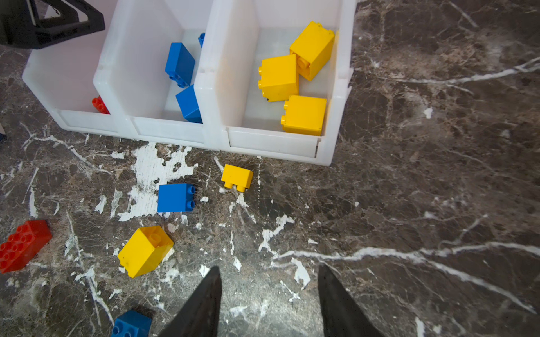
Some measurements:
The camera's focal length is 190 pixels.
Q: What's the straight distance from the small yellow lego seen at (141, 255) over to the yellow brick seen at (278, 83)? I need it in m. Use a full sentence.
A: The direct distance between the small yellow lego seen at (141, 255) and the yellow brick seen at (278, 83) works out to 0.228 m.
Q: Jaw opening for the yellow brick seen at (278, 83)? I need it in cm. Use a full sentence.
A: In reality, the yellow brick seen at (278, 83) is 4.4 cm wide.
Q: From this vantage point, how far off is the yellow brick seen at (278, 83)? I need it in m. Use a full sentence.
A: From where the picture was taken, the yellow brick seen at (278, 83) is about 0.203 m away.
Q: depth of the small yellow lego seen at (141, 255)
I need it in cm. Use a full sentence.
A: The small yellow lego seen at (141, 255) has a depth from the camera of 20.5 cm.
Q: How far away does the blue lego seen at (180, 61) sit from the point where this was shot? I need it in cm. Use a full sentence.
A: Seen from the camera, the blue lego seen at (180, 61) lies at a depth of 24.3 cm.
